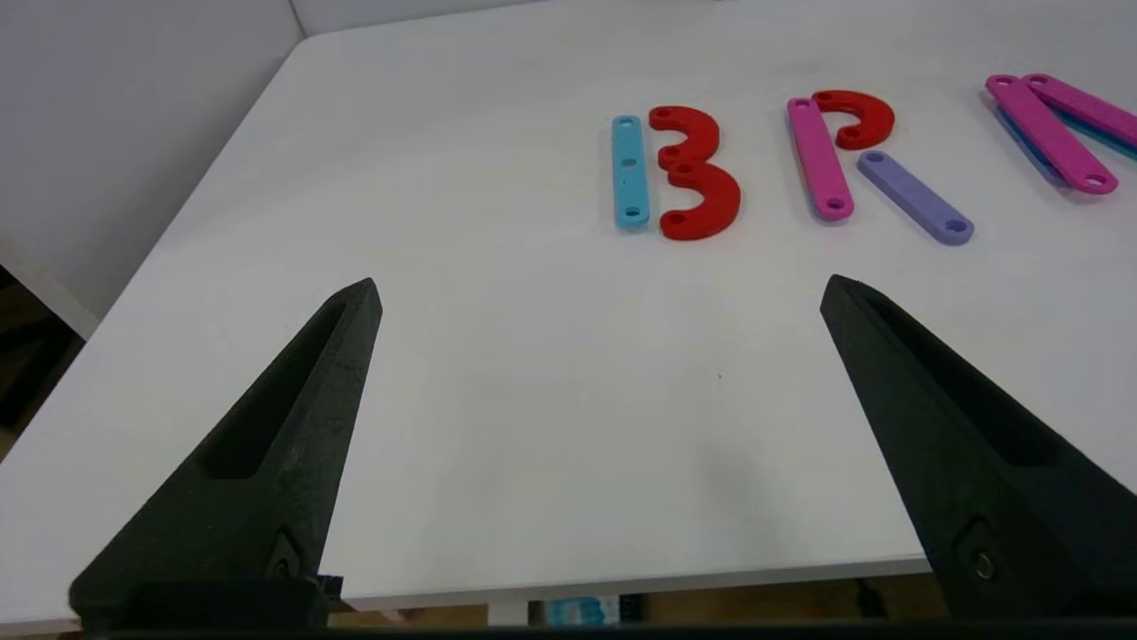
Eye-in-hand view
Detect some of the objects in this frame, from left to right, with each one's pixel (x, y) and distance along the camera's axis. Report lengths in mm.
- blue plastic strip: [631, 188], 344 mm
- red curved plastic piece: [702, 132], 381 mm
- red curved plastic piece: [720, 205], 329 mm
- pink plastic strip: [823, 175], 330 mm
- red curved plastic piece: [877, 118], 367 mm
- blue plastic strip: [942, 220], 299 mm
- pink plastic strip: [1079, 168], 305 mm
- pink plastic strip: [1104, 116], 332 mm

